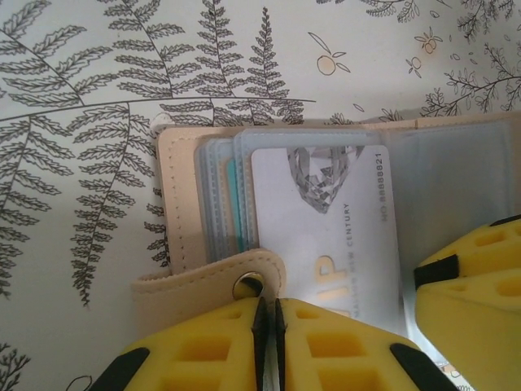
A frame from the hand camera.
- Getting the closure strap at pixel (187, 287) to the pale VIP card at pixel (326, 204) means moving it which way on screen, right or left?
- Right.
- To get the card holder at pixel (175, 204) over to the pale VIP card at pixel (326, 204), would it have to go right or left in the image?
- Right.
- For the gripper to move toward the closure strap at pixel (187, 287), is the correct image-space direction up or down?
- Up.
